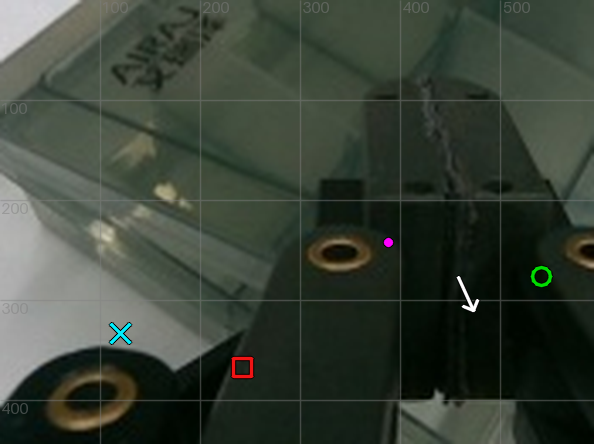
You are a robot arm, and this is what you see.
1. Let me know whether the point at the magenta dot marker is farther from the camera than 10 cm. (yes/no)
no
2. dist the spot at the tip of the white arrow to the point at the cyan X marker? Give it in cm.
11.5 cm
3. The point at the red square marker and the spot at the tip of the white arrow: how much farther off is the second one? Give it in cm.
2.3 cm
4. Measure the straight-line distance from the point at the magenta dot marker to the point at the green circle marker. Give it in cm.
1.7 cm
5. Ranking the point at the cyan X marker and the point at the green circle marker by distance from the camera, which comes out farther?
the point at the cyan X marker
